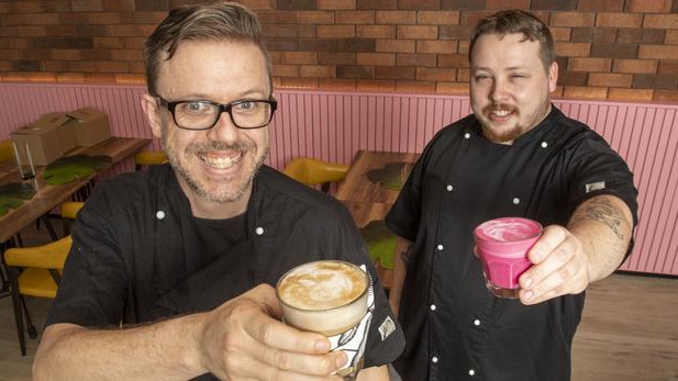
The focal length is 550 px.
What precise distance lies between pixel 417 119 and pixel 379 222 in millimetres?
1578

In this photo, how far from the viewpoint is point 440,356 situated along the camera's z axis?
212cm

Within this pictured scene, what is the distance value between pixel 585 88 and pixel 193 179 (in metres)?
3.69

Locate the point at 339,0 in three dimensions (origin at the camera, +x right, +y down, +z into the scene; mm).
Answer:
(0, -1507, 4365)

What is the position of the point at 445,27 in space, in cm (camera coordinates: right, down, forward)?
(82, -125, 425)

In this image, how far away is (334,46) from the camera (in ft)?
14.8

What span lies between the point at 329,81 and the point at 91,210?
3378mm

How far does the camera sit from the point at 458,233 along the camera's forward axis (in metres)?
2.04

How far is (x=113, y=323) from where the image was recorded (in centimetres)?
144

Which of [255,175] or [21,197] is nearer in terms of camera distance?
[255,175]

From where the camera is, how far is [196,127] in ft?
4.46

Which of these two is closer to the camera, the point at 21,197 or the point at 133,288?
the point at 133,288

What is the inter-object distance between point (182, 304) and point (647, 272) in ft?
13.7

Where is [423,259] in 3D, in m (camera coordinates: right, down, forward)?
(0.33, 0.27, 2.13)

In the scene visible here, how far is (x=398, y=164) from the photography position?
13.8ft

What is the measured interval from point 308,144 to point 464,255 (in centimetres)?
295

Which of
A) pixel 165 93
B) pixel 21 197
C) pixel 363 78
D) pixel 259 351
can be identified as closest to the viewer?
pixel 259 351

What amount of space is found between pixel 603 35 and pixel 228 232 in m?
3.58

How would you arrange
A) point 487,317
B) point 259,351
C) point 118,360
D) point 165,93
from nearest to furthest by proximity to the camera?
point 259,351 < point 118,360 < point 165,93 < point 487,317

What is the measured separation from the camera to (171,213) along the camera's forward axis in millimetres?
1533

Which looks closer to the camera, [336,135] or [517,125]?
[517,125]

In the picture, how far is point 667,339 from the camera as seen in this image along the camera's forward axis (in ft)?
12.2

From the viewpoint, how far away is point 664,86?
13.4 ft
